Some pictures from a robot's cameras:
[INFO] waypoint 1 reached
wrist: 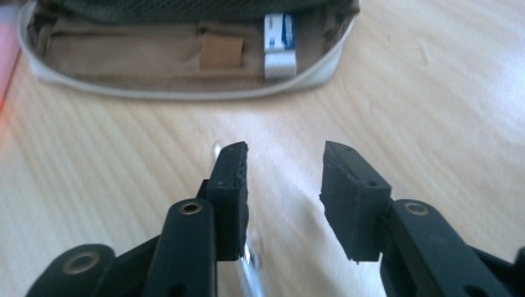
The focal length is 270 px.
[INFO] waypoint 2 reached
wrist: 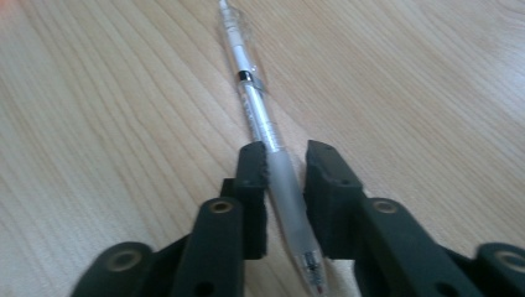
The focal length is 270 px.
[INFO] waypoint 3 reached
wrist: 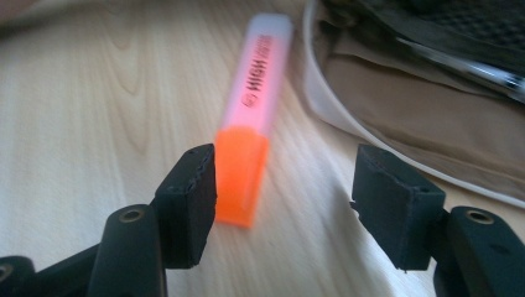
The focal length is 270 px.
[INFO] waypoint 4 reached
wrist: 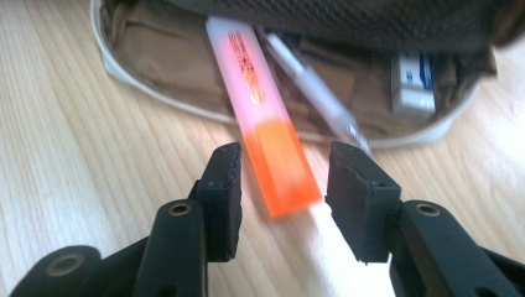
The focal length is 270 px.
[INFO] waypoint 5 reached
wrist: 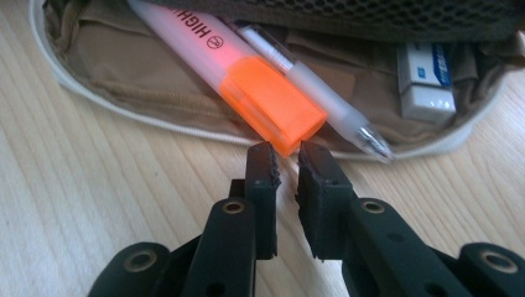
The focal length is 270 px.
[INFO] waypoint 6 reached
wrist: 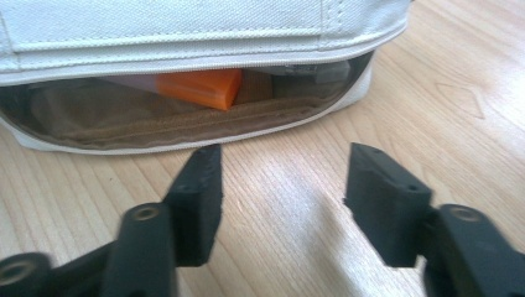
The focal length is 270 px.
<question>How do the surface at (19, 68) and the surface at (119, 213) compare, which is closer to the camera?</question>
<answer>The surface at (19, 68).</answer>
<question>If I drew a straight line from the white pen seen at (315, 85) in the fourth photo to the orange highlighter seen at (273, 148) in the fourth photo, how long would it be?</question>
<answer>42 millimeters.</answer>
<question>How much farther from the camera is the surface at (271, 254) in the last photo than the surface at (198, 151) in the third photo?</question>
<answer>34 millimeters.</answer>
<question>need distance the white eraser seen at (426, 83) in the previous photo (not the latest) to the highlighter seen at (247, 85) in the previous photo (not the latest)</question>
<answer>81 millimeters.</answer>
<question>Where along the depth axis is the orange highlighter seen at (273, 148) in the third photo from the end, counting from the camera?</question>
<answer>126 millimeters.</answer>
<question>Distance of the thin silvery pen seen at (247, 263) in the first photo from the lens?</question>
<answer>126 millimeters.</answer>
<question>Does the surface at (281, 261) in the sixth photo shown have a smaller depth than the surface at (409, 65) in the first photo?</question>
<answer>Yes.</answer>
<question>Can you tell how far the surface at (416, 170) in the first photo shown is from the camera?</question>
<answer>141 millimeters.</answer>
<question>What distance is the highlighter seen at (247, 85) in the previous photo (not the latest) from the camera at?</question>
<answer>98 millimeters.</answer>
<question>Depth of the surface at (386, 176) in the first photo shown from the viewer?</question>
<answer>141 millimeters.</answer>
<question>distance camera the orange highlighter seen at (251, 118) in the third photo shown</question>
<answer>124 millimeters.</answer>
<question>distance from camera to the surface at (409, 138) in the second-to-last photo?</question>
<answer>121 millimeters.</answer>
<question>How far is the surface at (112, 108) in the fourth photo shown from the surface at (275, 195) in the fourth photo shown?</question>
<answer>107 millimeters.</answer>
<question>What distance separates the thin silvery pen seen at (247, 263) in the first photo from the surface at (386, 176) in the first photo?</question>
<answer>83 millimeters.</answer>
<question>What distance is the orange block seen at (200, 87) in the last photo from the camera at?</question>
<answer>139 millimeters.</answer>
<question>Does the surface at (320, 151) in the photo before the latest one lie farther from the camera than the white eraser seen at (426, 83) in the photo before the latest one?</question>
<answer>No.</answer>
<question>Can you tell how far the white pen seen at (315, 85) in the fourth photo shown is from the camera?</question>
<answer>140 millimeters.</answer>
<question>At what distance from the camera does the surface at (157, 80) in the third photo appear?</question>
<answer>156 millimeters.</answer>
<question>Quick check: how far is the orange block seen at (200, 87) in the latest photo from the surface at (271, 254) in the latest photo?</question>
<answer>89 millimeters.</answer>
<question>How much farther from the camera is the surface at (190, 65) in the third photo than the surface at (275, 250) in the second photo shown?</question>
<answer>57 millimeters.</answer>
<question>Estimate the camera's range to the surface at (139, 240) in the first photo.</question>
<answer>134 millimeters.</answer>
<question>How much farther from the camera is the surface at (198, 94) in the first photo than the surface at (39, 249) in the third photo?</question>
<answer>49 millimeters.</answer>
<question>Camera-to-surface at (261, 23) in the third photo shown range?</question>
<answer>151 millimeters.</answer>
